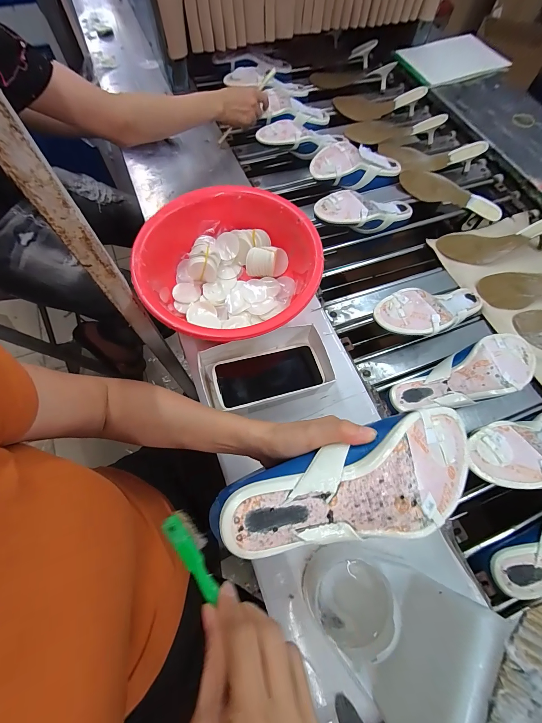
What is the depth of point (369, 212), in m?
0.611
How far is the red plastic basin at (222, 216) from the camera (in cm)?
49.6
